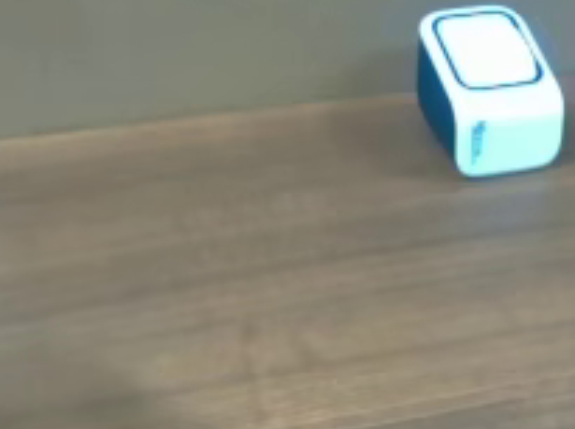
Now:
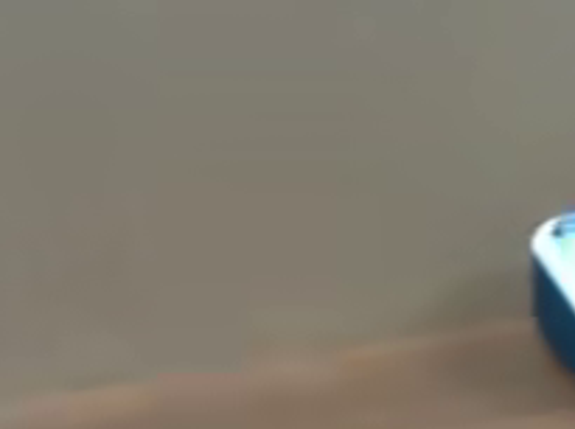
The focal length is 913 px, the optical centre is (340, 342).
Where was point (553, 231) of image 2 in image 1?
[434, 23]
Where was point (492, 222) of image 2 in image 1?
[387, 10]
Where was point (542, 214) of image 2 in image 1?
[428, 6]
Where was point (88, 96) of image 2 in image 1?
out of view
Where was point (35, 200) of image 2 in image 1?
out of view
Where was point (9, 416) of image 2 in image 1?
out of view
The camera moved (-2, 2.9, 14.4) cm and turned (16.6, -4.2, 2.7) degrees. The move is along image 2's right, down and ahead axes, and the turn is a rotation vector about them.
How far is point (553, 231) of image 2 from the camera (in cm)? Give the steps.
Same point in image 1: (434, 23)
Lens distortion: small
Corrected for the turn = (434, 23) rotated by (-16.6, 4.2, -2.7) degrees = (487, 293)
Disparity in x = 487 - 553 = -66 px
Pixels from centre = 487 - 340 = 147 px
Depth = (focal length * move right - pixels from centre * move ahead) / disparity = (913 * (-2) - 147 * 14.4) / (-66) = (-1826 - 2116.8) / (-66) = -3942.8 / (-66) = 59.7 cm
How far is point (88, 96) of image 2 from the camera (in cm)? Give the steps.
Same point in image 1: out of view, so can't triangulate
Depth ≈ 57.2 cm
